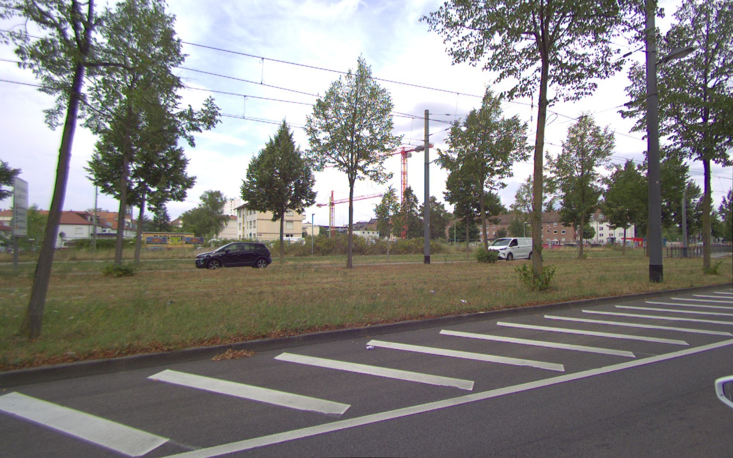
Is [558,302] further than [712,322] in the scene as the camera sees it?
Yes

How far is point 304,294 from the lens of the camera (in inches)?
334

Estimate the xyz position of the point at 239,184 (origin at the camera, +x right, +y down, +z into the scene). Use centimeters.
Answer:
(-1051, -371, 3049)

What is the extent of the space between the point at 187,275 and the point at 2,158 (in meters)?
17.3

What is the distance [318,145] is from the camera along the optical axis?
17.9 metres

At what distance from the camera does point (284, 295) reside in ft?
26.9

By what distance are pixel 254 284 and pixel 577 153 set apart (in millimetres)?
26636

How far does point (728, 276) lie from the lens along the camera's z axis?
12668 mm

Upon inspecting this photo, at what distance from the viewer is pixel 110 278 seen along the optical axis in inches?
485

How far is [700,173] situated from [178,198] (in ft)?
97.0

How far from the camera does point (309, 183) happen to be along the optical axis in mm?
30859

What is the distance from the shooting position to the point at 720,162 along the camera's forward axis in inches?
515

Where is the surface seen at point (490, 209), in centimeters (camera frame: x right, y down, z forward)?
(1310, -228, 4073)

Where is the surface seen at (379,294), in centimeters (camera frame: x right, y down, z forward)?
(22, 134, 838)

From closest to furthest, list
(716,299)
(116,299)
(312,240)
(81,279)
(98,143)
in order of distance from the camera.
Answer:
(116,299) → (716,299) → (81,279) → (98,143) → (312,240)

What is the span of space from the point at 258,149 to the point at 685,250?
38178mm

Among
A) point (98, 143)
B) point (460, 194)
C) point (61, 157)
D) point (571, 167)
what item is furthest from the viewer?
point (460, 194)

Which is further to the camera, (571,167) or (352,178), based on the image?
(571,167)

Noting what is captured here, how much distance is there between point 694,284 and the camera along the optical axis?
1113 centimetres

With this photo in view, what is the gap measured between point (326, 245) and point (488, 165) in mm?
21910

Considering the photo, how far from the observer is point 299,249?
132 feet

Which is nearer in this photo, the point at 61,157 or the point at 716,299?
the point at 61,157

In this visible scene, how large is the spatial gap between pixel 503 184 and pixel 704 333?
68.6 ft
